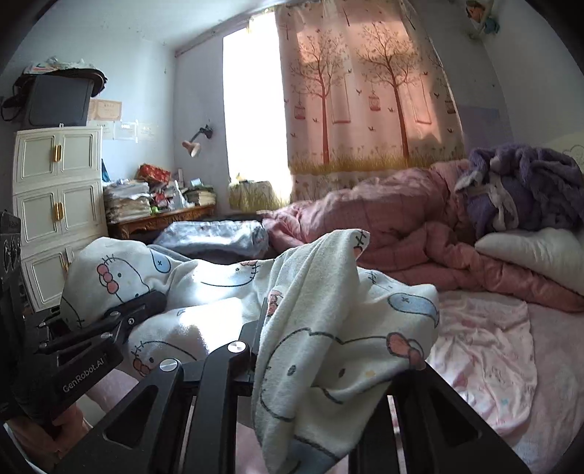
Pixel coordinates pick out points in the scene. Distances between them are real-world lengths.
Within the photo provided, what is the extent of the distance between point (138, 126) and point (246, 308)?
2.190 m

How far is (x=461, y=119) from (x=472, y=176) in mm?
1118

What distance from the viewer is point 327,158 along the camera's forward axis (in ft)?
4.750

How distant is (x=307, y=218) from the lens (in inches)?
28.98

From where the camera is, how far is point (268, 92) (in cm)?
147.5

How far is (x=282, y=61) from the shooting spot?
132.6 cm

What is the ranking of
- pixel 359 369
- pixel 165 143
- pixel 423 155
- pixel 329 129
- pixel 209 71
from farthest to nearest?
1. pixel 165 143
2. pixel 209 71
3. pixel 329 129
4. pixel 423 155
5. pixel 359 369

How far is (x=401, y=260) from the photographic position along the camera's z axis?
529mm

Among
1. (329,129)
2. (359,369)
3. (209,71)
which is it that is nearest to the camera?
(359,369)

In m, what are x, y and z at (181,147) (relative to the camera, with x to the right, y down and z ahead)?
(-1.061, -0.875, 1.879)

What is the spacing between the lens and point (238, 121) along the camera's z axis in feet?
5.335

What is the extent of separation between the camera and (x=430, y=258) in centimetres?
51.8

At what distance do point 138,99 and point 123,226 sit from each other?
1.339 metres

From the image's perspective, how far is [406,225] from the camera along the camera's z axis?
556mm

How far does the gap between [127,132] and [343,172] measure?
5.920 feet

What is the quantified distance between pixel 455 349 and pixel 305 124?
5.038 feet

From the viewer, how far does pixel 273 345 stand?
0.229 feet

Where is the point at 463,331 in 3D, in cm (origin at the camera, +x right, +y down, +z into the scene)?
(28.9, 15.6, 27.3)

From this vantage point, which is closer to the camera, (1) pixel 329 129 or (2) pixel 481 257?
(2) pixel 481 257

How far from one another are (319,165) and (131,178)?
60.55 inches

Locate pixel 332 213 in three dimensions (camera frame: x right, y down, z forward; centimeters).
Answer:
(10.6, -6.3, 58.6)

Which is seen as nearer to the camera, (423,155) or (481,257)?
(481,257)
